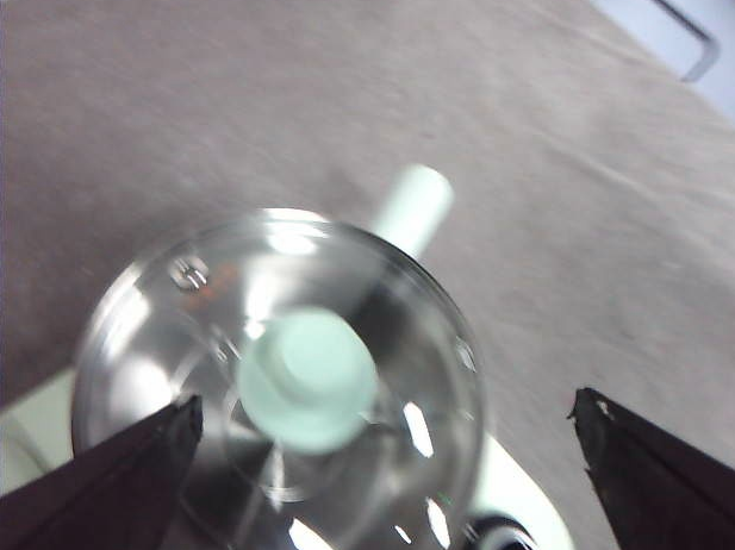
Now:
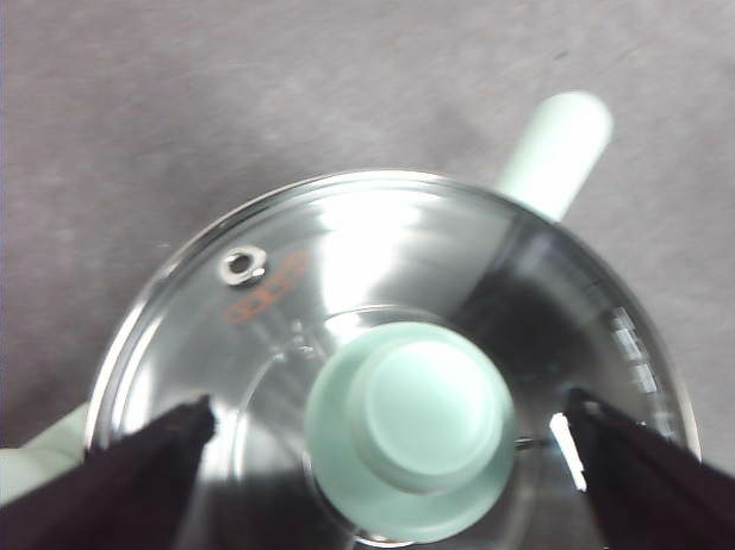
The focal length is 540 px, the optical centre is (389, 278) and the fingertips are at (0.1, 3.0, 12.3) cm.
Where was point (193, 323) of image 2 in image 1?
[153, 312]
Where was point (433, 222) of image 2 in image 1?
[326, 254]
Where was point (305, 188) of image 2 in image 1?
[236, 222]
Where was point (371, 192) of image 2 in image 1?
[283, 227]
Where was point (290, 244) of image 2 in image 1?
[225, 261]
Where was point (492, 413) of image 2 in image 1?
[361, 362]
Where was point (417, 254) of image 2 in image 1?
[312, 277]
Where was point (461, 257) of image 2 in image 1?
[344, 282]
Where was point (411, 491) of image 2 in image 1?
[308, 406]
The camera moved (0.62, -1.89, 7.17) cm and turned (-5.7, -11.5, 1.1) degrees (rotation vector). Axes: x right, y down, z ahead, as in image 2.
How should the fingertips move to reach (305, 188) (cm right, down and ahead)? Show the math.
Same point in image 1: (236, 222)
Lens distortion: small
With the camera's turn undone = (236, 222) rotated by (5.7, 11.5, -1.1) degrees = (345, 172)
Shift in x = 345 − 305 = 40 px
Pixels from centre = 345 − 389 = -44 px
Depth = (focal length × move right − pixels from centre × move ahead) ÷ shift = (540 × 0.62 − (-44) × 7.17) ÷ 40 = (334.8 − (-315.48)) ÷ 40 = 650.28 ÷ 40 = 16.3 cm
Right of the camera = (x − centre x) × depth ÷ focal length = (305 − 389) × 16.3 ÷ 540 = -2.5 cm
Down from the camera = (y − centre y) × depth ÷ focal length = (188 − 278) × 16.3 ÷ 540 = -2.7 cm
From the fingertips = (right, down, depth) − fingertips = (-2.5, -2.7, 16.3) − (0.1, 3.0, 12.3) = (-2.6, -5.7, 4.0) cm
Between the fingers? no
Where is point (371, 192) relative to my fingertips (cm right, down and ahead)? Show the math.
Same point in image 1: (283, 227)
Lens distortion: small
With the camera's turn undone = (283, 227) rotated by (5.7, 11.5, -1.1) degrees = (391, 174)
Shift in x = 391 − 371 = 20 px
Pixels from centre = 391 − 389 = 2 px
Depth = (focal length × move right − pixels from centre × move ahead) ÷ shift = (540 × 0.62 − 2 × 7.17) ÷ 20 = (334.8 − 14.34) ÷ 20 = 320.46 ÷ 20 = 16.0 cm
Right of the camera = (x − centre x) × depth ÷ focal length = (371 − 389) × 16.0 ÷ 540 = -0.5 cm
Down from the camera = (y − centre y) × depth ÷ focal length = (192 − 278) × 16.0 ÷ 540 = -2.5 cm
From the fingertips = (right, down, depth) − fingertips = (-0.5, -2.5, 16.0) − (0.1, 3.0, 12.3) = (-0.6, -5.5, 3.7) cm
Between the fingers? no
